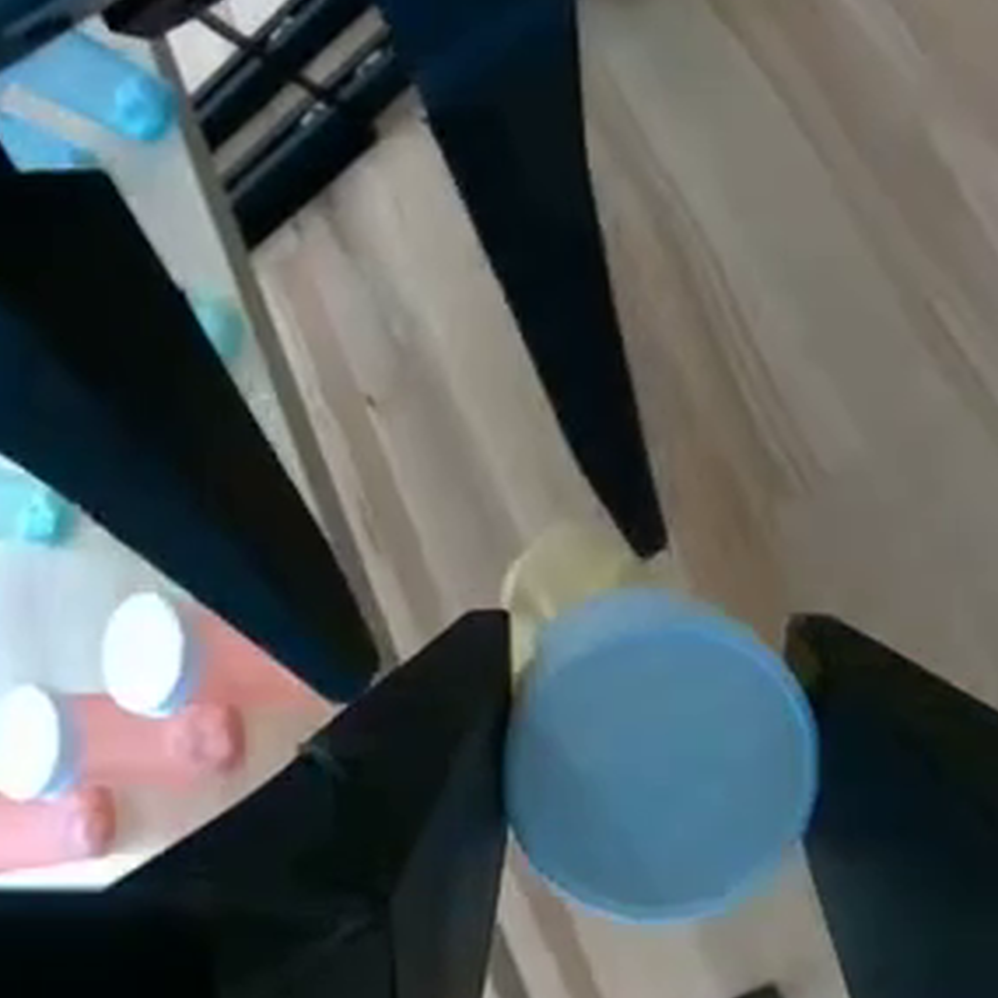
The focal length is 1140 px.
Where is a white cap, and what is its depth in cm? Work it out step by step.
Position in the image: (148, 656)
Opposite edges: (152, 593), (152, 716)
Size in pixels = 716 − 593 = 123 px
Physical size ≈ 2.7 cm
Distance from the camera = focal length × physical size / size in pixels = 1140 × 2.7 / 123 = 25.0 cm
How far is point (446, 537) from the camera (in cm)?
46.9
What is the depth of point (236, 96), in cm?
54.7
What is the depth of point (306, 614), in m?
0.140
